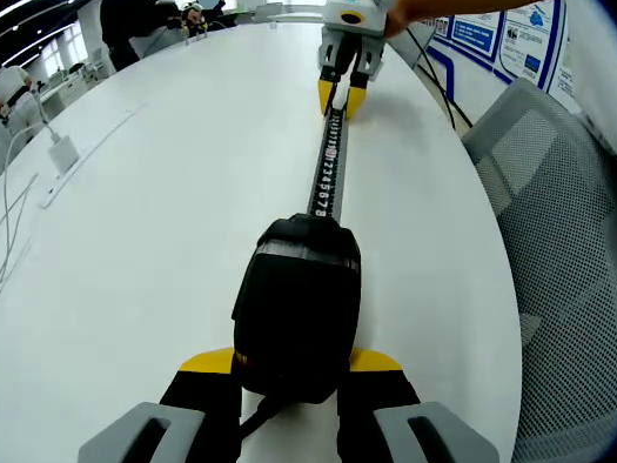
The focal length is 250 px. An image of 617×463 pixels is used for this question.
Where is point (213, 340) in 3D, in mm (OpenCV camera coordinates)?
(-62, 71, 143)

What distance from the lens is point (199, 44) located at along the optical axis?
2.696ft

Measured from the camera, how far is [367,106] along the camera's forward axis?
1.150 feet

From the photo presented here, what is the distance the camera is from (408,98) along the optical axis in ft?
1.290

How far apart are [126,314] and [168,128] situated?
0.278 metres

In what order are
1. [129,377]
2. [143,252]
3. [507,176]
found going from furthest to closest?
[507,176] → [143,252] → [129,377]

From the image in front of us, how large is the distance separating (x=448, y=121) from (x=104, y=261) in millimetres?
515

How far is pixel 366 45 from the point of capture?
25.1 cm

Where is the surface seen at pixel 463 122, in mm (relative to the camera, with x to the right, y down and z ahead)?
(1619, -1127, 2033)

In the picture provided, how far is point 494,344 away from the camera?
143 millimetres

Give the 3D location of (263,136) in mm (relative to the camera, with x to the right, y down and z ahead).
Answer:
(-54, -115, 283)

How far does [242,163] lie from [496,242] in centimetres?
28.0

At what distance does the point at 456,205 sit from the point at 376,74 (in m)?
0.194

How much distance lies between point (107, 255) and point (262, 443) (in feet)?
0.666

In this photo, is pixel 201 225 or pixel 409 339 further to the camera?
pixel 201 225

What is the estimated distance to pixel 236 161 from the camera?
0.253 metres

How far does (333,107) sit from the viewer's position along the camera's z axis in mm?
336

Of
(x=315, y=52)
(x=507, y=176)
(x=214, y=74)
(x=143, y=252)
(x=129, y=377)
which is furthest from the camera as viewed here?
(x=315, y=52)

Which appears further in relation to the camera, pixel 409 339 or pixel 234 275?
pixel 234 275

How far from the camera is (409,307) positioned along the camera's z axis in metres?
0.162

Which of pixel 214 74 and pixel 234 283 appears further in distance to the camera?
pixel 214 74

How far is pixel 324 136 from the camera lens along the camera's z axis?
27.1cm

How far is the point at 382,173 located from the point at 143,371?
0.910ft
